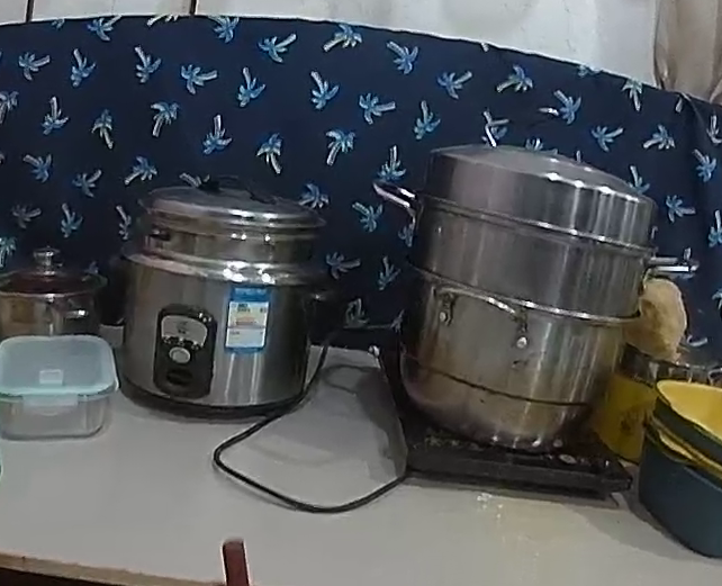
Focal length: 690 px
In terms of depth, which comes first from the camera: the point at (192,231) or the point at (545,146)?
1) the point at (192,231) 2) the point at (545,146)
1
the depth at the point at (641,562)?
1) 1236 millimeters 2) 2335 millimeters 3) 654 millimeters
3
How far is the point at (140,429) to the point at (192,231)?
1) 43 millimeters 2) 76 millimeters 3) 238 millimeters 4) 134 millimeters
3
